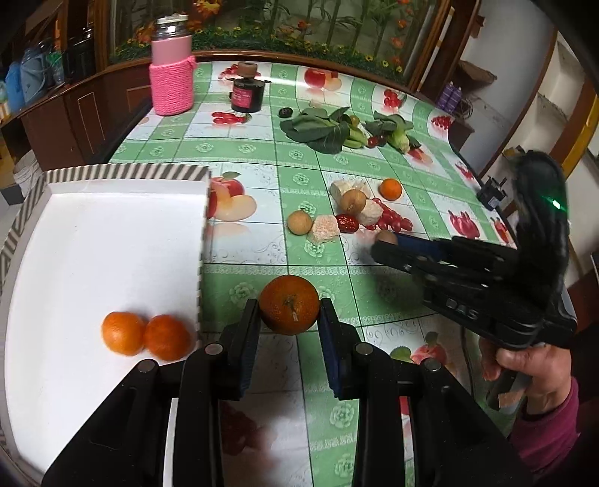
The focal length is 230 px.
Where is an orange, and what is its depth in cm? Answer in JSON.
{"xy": [121, 328], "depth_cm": 11.2}
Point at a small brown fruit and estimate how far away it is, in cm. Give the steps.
Location: (352, 203)
Opposite edges: (349, 214), (356, 189)
Span in pixels = √((356 − 349)² + (214 − 189)²) = 26 px
Real span ≈ 2.7 cm
Depth = focal length × real span ÷ span in pixels = 230 × 2.7 ÷ 26 = 23.9 cm
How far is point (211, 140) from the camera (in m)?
0.292
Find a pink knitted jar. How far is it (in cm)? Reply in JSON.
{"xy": [171, 81], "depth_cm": 26.7}
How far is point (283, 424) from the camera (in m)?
0.128
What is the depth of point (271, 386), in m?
0.144
